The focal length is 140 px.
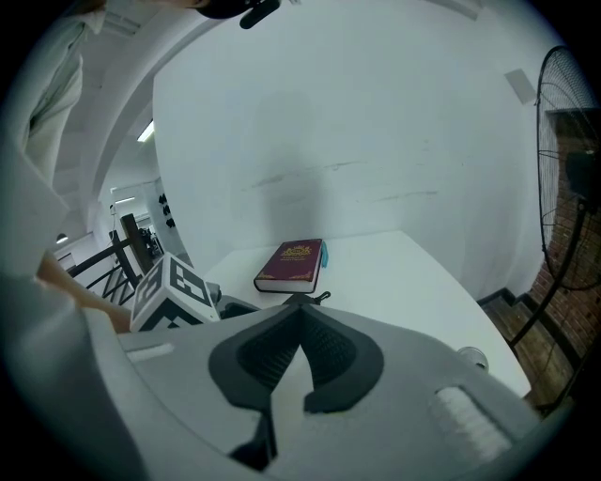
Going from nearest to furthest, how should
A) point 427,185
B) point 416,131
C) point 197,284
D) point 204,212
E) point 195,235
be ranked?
point 197,284 < point 416,131 < point 427,185 < point 204,212 < point 195,235

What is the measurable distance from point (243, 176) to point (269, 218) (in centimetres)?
21.0

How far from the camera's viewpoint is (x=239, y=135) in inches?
18.98

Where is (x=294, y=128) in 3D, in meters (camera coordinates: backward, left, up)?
(-0.449, 0.026, 0.407)

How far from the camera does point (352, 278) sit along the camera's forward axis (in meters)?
0.337

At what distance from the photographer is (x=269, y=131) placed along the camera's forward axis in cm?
46.4

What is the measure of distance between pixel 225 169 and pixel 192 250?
55.6cm

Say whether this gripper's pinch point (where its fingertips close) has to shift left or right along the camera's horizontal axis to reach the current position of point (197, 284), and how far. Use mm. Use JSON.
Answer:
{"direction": "left", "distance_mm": 108}

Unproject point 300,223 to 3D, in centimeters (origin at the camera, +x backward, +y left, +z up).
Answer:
(-58.2, 0.2, 6.2)

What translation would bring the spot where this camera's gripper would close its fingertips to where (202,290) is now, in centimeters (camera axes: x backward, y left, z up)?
(-2.5, 10.1, -0.4)

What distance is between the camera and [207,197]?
23.99 inches

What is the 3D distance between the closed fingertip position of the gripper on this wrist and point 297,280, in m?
0.214

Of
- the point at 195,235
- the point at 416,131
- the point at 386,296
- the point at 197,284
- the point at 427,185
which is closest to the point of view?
the point at 197,284

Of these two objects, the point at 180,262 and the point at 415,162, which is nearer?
the point at 180,262

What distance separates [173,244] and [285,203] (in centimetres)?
293.4

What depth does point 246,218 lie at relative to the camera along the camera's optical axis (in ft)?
2.016

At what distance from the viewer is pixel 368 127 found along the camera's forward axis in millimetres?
407

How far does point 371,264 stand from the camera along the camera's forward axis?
369mm

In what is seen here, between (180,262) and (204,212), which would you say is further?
(204,212)

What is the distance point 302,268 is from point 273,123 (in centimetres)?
53.3

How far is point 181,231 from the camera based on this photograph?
0.723 metres

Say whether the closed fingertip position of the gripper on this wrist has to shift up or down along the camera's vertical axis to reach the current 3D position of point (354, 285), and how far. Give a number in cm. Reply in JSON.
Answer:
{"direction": "down", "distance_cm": 5.8}

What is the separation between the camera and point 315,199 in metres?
0.538

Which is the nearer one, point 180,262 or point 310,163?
point 180,262

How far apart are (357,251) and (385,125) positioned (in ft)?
1.555

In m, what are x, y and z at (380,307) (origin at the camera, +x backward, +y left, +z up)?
(-0.237, -0.152, -0.134)

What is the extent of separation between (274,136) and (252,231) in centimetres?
41.2
